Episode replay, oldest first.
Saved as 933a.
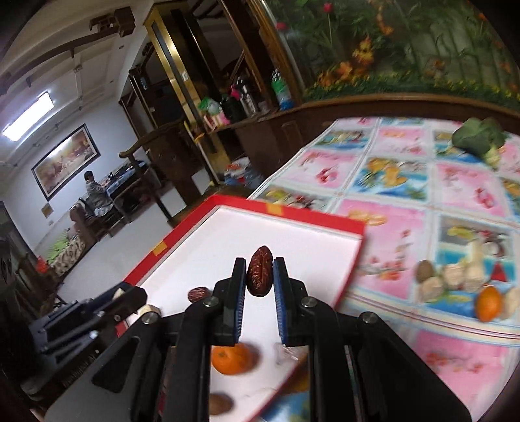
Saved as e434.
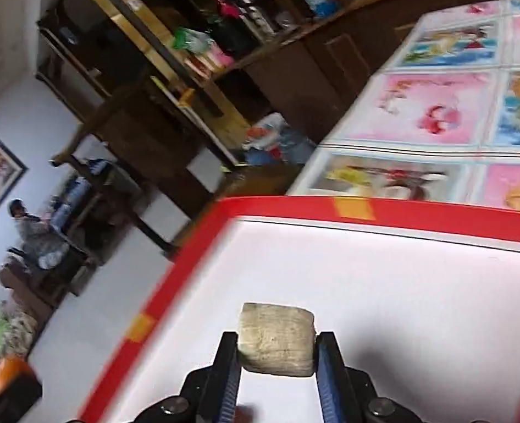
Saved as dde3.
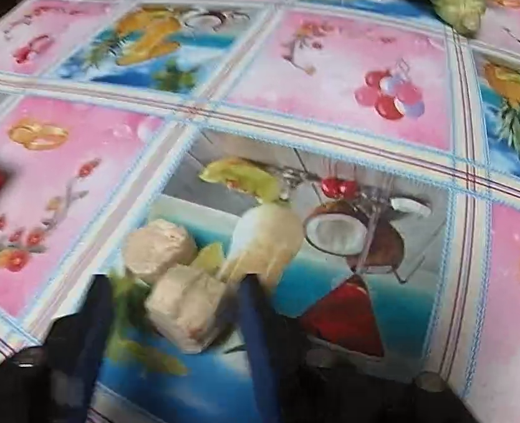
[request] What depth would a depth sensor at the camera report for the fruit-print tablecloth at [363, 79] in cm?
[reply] 20.7
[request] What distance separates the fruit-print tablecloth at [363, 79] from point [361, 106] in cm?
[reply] 2.5
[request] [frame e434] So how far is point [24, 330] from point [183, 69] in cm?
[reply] 363.6
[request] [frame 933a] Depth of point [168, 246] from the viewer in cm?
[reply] 29.2
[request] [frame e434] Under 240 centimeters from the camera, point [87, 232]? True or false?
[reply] False.
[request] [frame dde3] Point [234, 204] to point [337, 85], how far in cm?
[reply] 9.7
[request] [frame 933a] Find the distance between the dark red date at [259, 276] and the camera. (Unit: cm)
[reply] 10.7
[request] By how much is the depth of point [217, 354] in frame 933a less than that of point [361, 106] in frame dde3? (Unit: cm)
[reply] 7.0
